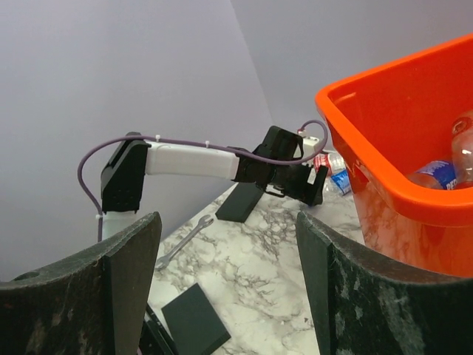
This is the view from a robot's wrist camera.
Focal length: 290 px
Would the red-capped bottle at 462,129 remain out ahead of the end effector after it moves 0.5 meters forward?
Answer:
no
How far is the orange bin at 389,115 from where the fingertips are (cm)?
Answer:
about 38.5 centimeters
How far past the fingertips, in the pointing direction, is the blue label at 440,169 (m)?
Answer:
about 0.171 meters
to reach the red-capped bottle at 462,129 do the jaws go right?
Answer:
yes
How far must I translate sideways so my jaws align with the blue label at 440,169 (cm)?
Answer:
27.4 centimeters to the right
